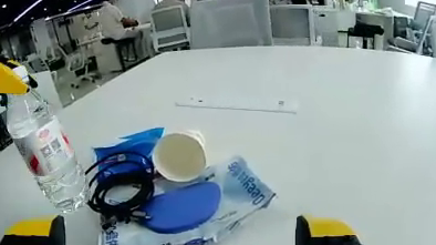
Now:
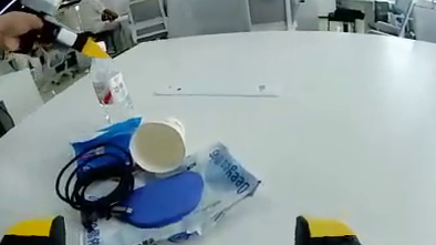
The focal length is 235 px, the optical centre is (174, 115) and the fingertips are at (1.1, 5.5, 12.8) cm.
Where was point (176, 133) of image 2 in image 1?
[198, 145]
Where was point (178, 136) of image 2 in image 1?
[200, 148]
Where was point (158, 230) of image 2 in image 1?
[175, 235]
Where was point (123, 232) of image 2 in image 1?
[141, 235]
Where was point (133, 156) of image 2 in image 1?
[155, 165]
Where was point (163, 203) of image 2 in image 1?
[181, 210]
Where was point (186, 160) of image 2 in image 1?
[205, 171]
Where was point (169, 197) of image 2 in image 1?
[188, 205]
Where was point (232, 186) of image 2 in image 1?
[248, 197]
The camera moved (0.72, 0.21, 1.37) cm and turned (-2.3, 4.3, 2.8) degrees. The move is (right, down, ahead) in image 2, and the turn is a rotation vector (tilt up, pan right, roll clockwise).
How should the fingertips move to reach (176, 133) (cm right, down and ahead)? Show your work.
In image 1: (198, 145)
Lens distortion: small
With the camera's turn undone = (198, 145) rotated by (2.3, -4.3, -2.8) degrees = (181, 135)
Parallax in x = 181 − 176 = 5 px, too small to triangulate
Estimated depth ≈ 31.2 cm
Right of the camera = (x − centre x) × depth ÷ focal length = (176 − 174) × 31.2 ÷ 235 = 0.3 cm
Down from the camera = (y − centre y) × depth ÷ focal length = (133 − 115) × 31.2 ÷ 235 = 2.4 cm
Offset = (right, down, depth) − fingertips = (0.3, 2.4, 31.2) − (1.1, 5.5, 12.8) = (-0.8, -3.1, 18.4) cm
Is that point where the fingertips would close? no
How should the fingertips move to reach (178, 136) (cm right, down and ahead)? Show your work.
In image 1: (200, 148)
Lens distortion: small
With the camera's turn undone = (200, 148) rotated by (2.3, -4.3, -2.8) degrees = (184, 137)
Parallax in x = 184 − 178 = 6 px, too small to triangulate
Estimated depth ≈ 31.4 cm
Right of the camera = (x − centre x) × depth ÷ focal length = (178 − 174) × 31.4 ÷ 235 = 0.5 cm
Down from the camera = (y − centre y) × depth ÷ focal length = (136 − 115) × 31.4 ÷ 235 = 2.8 cm
Offset = (right, down, depth) − fingertips = (0.5, 2.8, 31.4) − (1.1, 5.5, 12.8) = (-0.6, -2.7, 18.6) cm
Is that point where the fingertips would close? no
